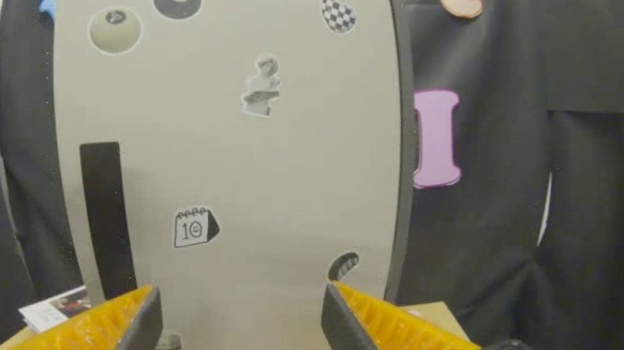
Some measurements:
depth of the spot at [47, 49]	31.6 inches
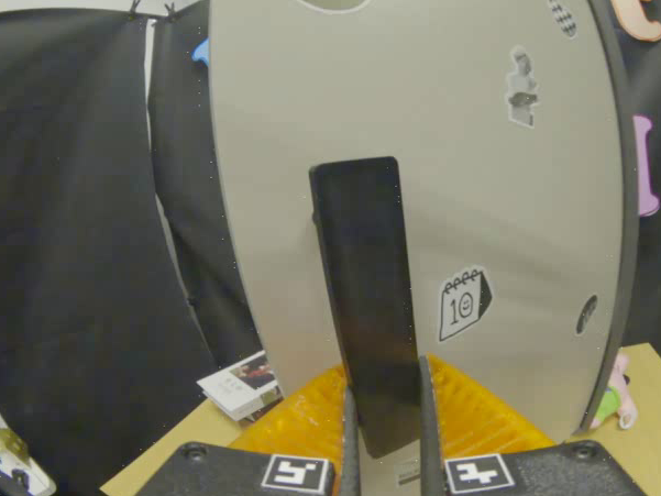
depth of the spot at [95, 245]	36.7 inches
